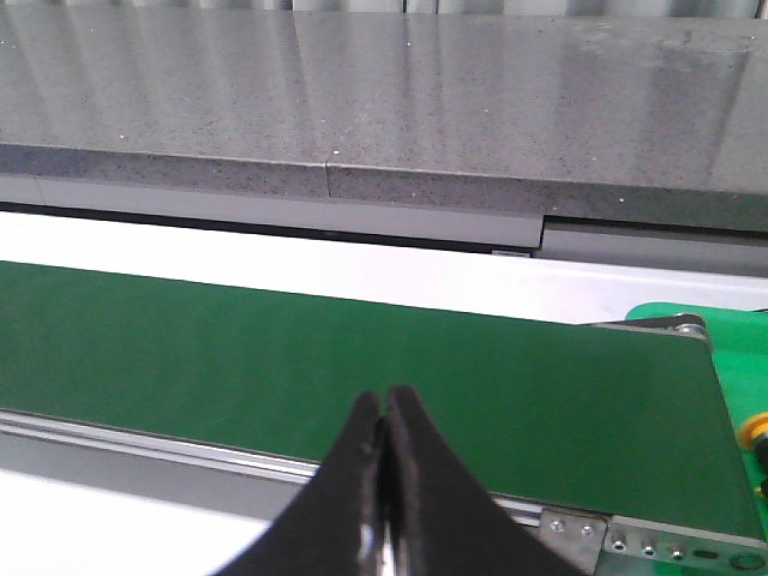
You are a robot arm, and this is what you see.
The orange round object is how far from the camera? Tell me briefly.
Maybe 15.7 in.
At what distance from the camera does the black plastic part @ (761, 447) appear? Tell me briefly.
Somewhere near 15.3 in.
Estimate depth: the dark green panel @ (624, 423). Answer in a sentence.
The camera is 14.1 in from the dark green panel @ (624, 423).
